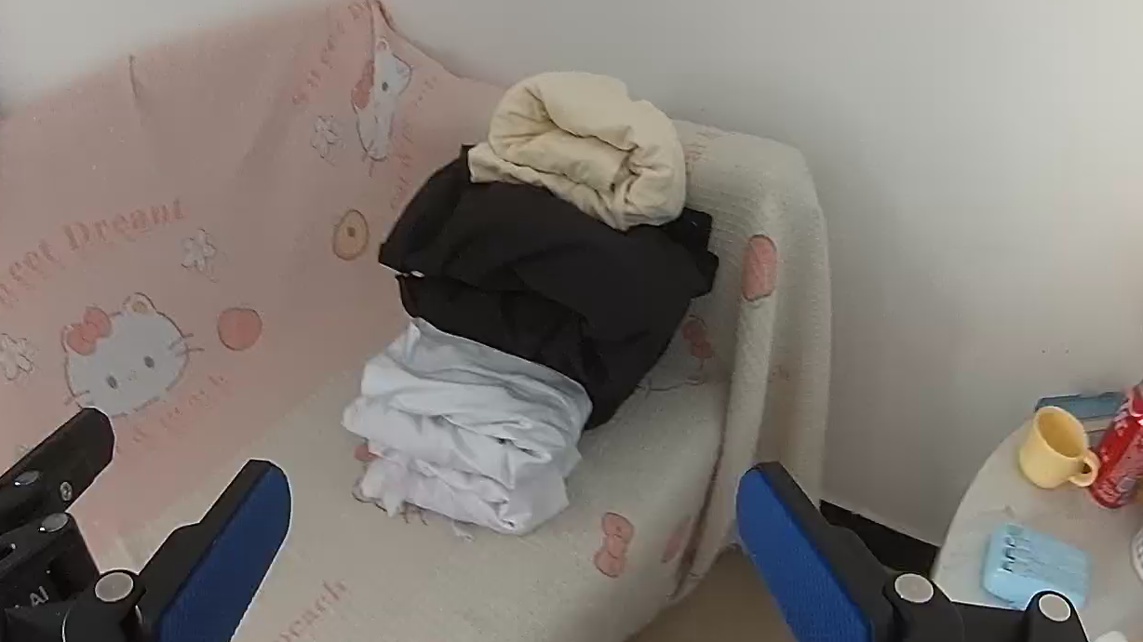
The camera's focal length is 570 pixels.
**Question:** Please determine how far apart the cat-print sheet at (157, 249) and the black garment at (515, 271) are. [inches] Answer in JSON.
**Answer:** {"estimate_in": 22.2}

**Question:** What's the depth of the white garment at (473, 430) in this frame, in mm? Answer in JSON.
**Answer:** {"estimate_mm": 456}

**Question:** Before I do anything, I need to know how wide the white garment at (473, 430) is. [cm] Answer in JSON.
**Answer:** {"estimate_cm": 20.3}

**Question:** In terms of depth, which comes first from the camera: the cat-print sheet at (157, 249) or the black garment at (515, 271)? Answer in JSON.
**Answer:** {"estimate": "black garment"}

